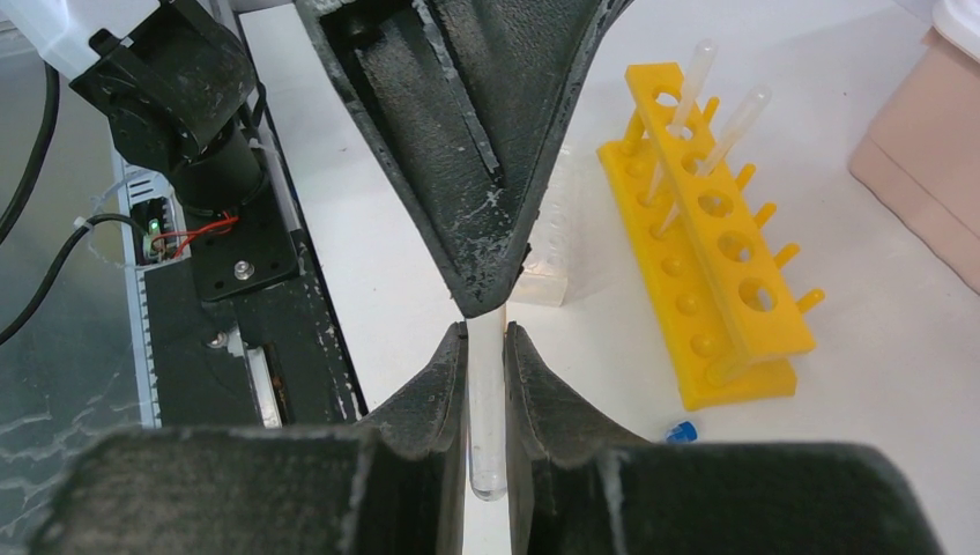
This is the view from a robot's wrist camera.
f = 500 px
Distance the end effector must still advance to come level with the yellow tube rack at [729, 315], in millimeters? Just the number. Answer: 73
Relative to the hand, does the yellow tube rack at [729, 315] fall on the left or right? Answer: right
